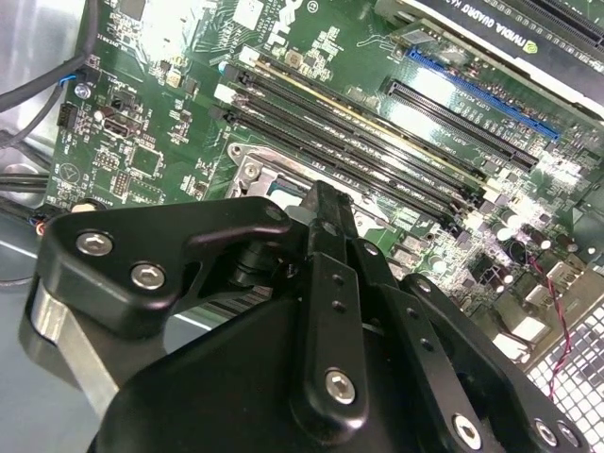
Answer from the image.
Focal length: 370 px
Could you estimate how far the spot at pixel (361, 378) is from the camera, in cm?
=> The depth is 6.7 centimetres.
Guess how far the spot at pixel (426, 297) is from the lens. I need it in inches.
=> Depth: 4.4 inches.
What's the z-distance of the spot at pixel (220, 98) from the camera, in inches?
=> I'd estimate 7.3 inches.
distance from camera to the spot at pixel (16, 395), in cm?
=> It's roughly 18.1 centimetres from the lens.
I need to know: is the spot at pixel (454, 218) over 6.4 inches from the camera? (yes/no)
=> yes
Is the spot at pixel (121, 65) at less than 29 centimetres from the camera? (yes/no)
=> yes
